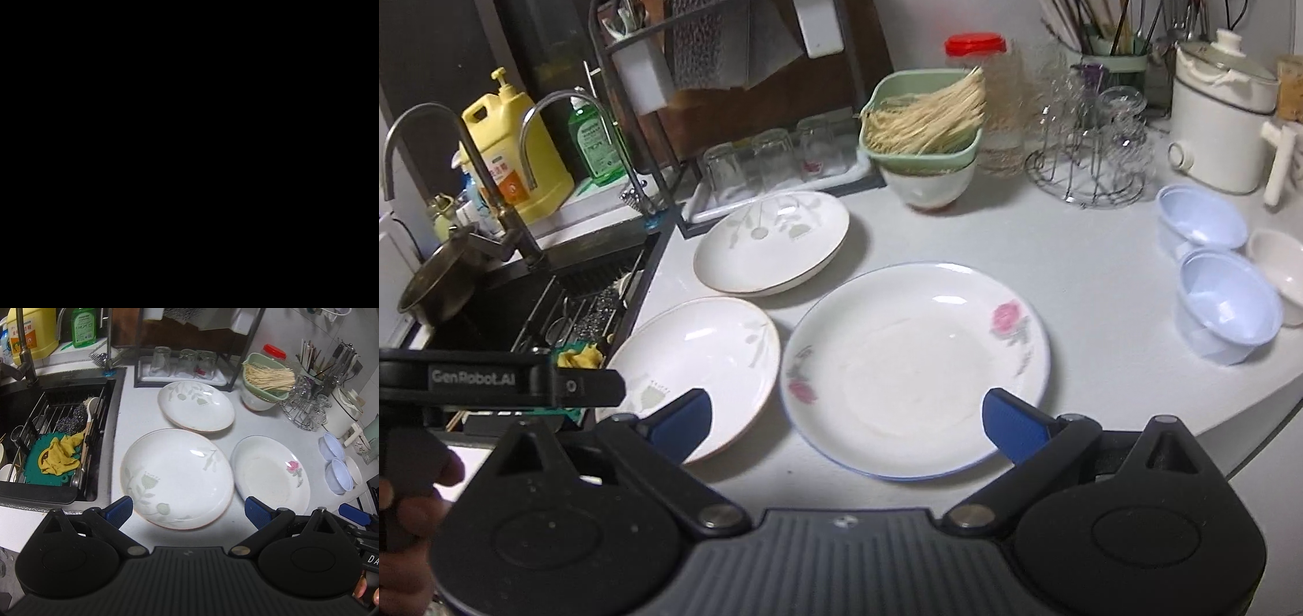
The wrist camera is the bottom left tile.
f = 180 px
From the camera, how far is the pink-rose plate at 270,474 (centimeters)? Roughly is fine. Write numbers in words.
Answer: thirty-six centimetres
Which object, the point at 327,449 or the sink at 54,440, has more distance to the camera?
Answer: the point at 327,449
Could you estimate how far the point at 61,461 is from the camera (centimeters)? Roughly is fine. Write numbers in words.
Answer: thirty-three centimetres
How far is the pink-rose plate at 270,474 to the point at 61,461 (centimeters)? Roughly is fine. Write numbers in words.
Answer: forty-seven centimetres
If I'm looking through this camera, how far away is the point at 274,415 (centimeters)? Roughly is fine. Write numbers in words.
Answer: fifty-two centimetres
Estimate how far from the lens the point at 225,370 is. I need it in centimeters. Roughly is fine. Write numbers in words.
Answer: sixty centimetres
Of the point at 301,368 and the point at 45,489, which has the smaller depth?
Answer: the point at 45,489
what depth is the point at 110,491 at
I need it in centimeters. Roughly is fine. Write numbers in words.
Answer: twenty-seven centimetres
